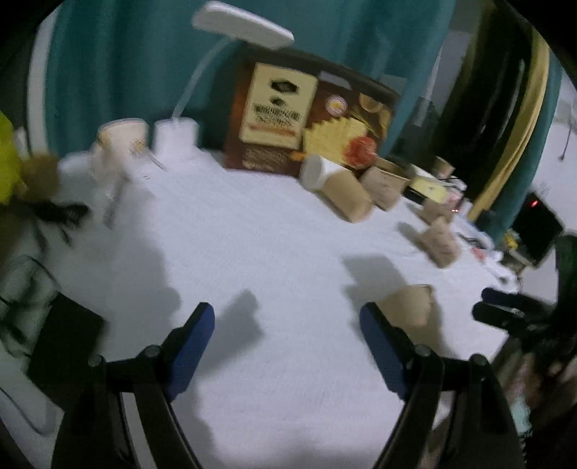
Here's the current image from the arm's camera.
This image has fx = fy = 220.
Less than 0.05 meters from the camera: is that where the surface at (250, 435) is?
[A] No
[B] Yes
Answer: [A]
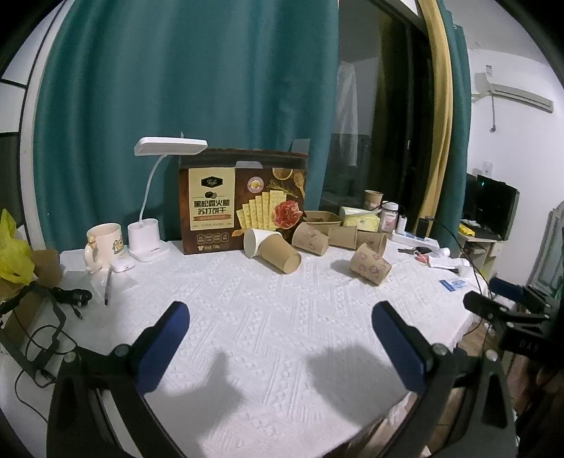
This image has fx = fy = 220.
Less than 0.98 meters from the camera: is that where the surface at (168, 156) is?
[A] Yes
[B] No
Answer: [A]
